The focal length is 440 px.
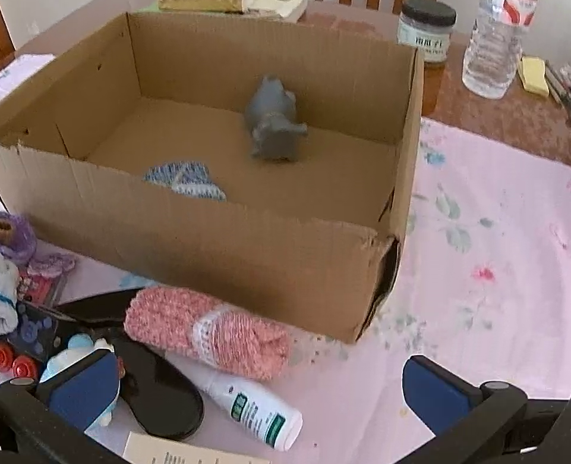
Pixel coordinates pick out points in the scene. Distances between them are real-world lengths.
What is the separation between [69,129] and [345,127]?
0.252m

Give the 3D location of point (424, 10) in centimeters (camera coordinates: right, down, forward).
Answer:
(17.1, -27.0, 47.4)

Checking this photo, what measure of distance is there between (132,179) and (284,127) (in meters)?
0.171

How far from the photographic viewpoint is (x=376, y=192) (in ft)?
1.187

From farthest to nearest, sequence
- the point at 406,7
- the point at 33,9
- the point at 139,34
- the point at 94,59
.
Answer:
the point at 33,9 > the point at 406,7 > the point at 139,34 > the point at 94,59

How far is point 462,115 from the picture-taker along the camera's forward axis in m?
0.456

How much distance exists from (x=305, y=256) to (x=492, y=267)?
18.2cm

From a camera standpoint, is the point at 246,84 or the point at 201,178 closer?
the point at 201,178

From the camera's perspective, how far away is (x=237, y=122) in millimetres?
419

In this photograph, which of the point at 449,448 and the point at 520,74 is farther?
the point at 520,74

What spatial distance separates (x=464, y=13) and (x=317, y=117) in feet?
3.476

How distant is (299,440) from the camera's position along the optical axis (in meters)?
0.231

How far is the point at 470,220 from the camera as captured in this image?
346 mm

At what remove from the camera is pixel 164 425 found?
223 mm

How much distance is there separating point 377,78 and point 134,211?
0.235 m

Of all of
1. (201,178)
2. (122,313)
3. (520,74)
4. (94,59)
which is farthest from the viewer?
(520,74)

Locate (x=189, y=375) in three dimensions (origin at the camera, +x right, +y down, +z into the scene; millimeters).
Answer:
(-55, 82, 242)

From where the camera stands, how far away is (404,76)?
34.7 cm

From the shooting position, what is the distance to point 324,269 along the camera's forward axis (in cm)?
21.8

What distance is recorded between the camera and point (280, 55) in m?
0.370

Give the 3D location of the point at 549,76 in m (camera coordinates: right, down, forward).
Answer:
(0.381, -0.226, 0.527)

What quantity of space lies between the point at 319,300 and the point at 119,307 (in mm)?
125

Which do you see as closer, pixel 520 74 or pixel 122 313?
pixel 122 313
